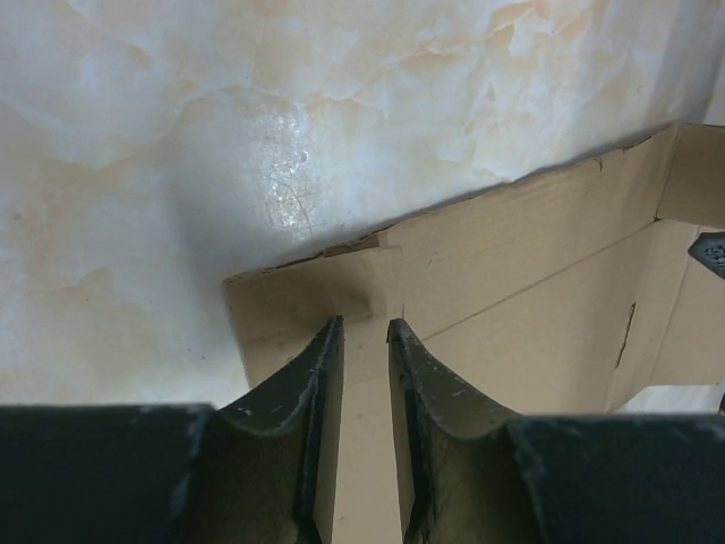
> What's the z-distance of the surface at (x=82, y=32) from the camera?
9.2 cm
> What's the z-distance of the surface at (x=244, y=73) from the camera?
11.2 cm
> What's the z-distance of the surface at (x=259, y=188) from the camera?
12.7 cm
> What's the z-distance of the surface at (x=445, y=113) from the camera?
15.1 cm
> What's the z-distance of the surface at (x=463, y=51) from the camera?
14.5 cm
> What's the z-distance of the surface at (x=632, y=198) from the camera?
23.3 cm
